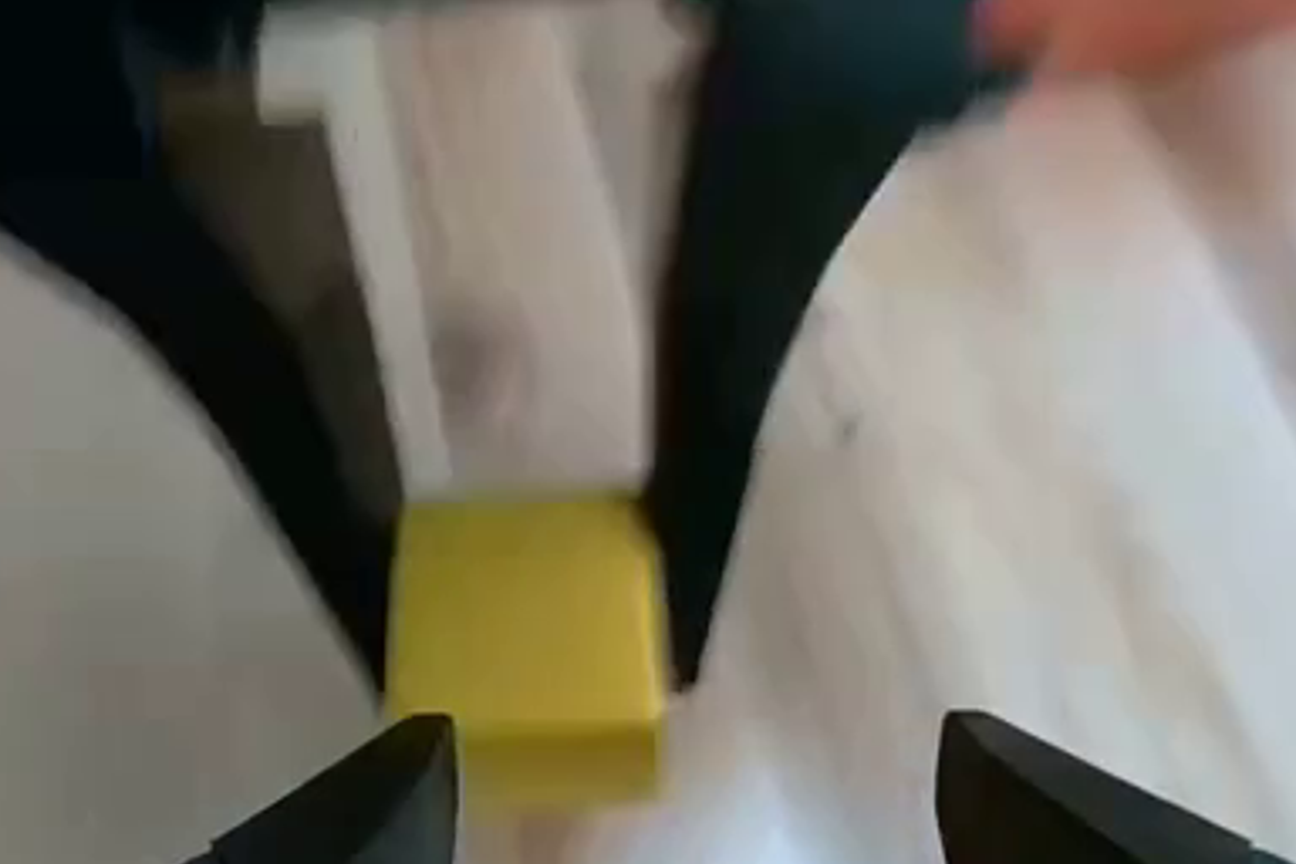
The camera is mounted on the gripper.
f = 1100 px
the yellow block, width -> 29 millimetres
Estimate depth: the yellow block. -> 117 millimetres
